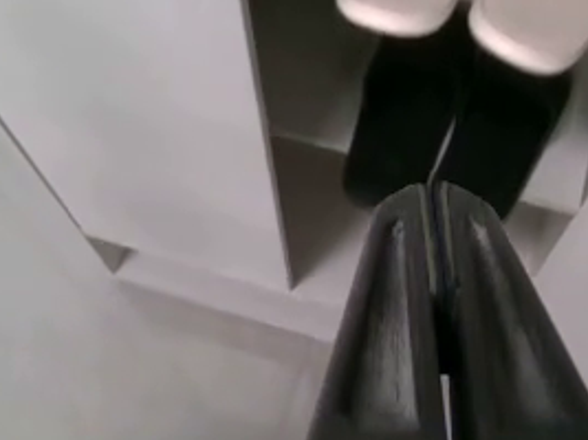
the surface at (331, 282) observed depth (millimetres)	894
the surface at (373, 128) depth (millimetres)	627
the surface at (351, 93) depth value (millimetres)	687
